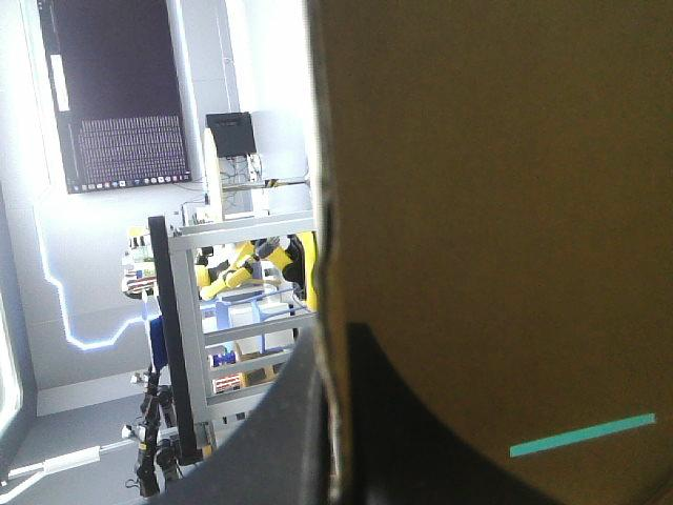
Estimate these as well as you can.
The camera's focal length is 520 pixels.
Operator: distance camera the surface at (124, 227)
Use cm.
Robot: 521.9cm
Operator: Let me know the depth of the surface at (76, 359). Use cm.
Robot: 513.8cm
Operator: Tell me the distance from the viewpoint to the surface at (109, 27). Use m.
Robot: 5.132m
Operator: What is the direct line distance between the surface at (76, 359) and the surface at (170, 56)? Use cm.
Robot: 315.4cm
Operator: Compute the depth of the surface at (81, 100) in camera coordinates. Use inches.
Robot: 200.3in
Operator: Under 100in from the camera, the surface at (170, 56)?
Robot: No
